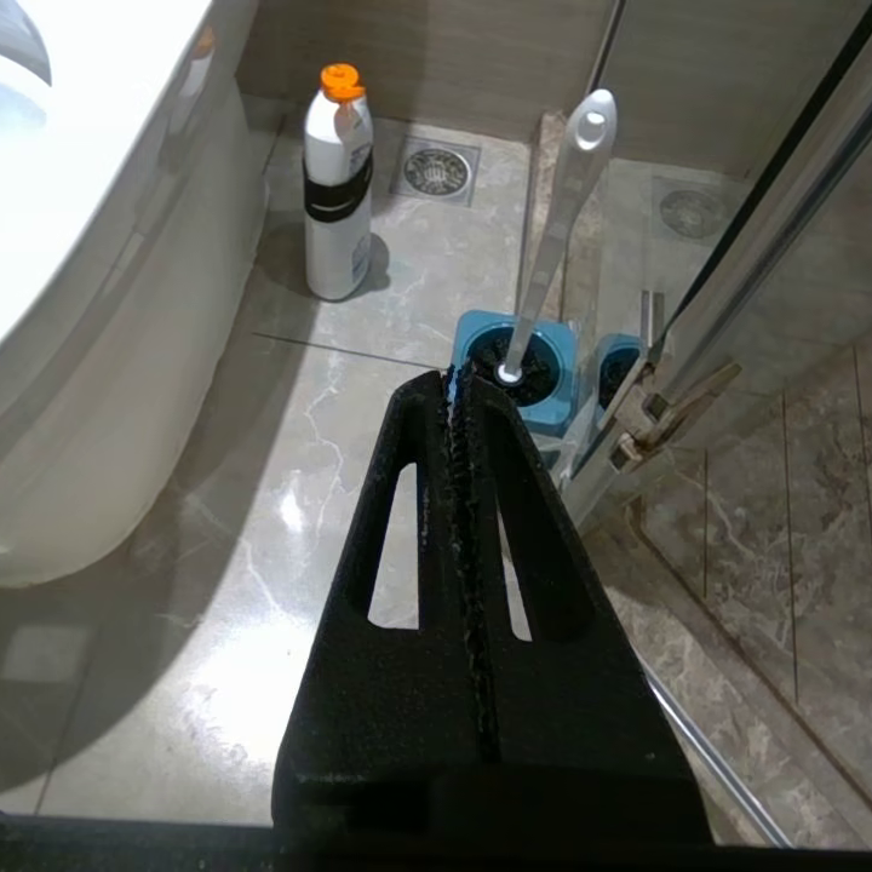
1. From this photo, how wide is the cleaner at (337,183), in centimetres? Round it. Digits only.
6
